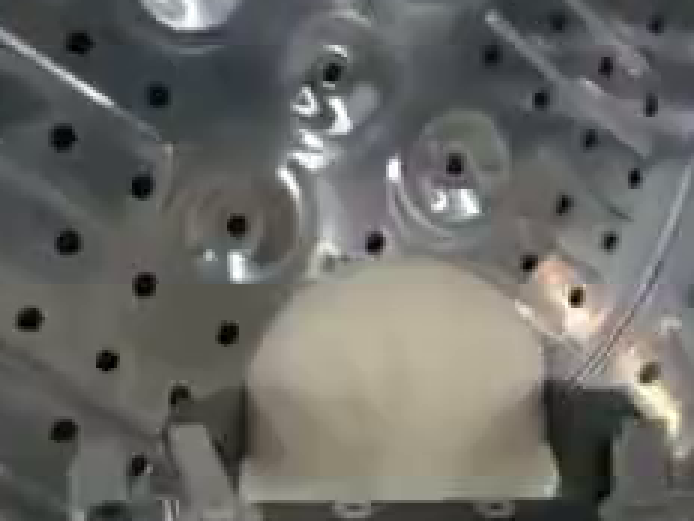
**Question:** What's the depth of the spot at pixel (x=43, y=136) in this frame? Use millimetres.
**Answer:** 251 millimetres

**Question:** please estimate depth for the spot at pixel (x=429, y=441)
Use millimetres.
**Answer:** 196 millimetres

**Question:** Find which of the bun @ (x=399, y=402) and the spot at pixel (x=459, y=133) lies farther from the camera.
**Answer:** the spot at pixel (x=459, y=133)

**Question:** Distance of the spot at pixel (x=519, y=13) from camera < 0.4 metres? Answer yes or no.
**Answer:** yes

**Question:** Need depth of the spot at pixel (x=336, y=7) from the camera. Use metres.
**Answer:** 0.274 metres

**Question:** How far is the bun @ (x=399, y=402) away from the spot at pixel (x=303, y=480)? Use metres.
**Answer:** 0.025 metres

